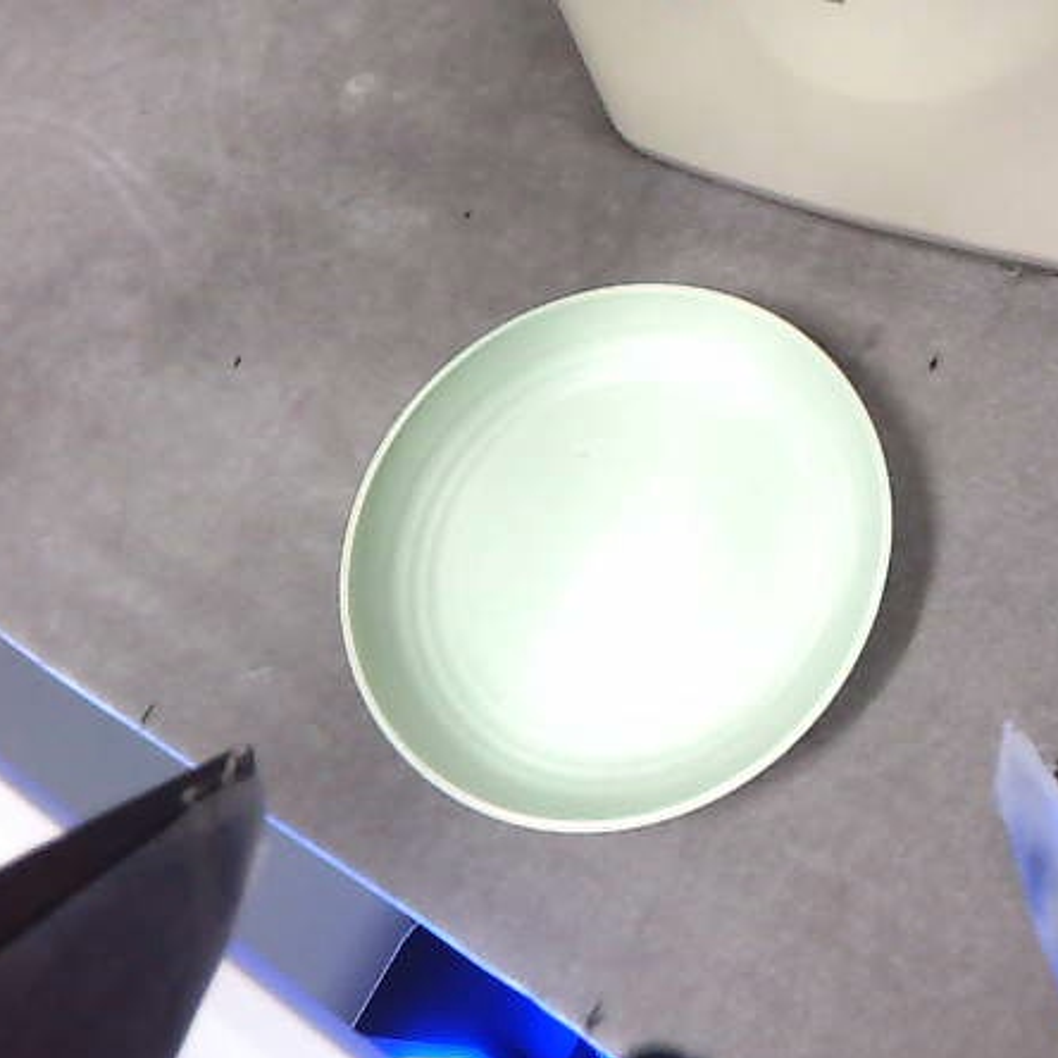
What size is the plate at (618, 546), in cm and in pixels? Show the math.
Real size ≈ 19.7 cm
Edge pixels: (410, 763), (821, 351)
Apparent size = sqrt((821 - 410)^2 + (763 - 351)^2) = 582 px
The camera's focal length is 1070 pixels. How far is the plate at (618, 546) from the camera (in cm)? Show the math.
Distance = focal length * real size / apparent size = 1070 * 19.7 / 582 = 36.2 cm
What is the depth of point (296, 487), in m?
0.446
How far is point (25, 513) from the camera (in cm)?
48.4
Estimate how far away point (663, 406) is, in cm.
39.2
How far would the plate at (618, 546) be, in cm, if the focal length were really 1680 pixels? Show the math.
Distance = focal length * real size / apparent size = 1680 * 19.7 / 582 = 56.9 cm
